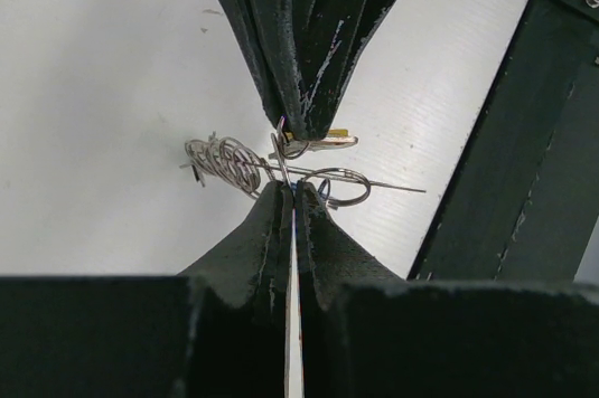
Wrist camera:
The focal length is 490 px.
lateral delta fingertips to the black base rail at (535, 142)
Round it. -> Right: 20 centimeters
If the end effector travels 8 centimeters straight along where it's pointed, does it stop short of the black base rail at (535, 142)? -> Yes
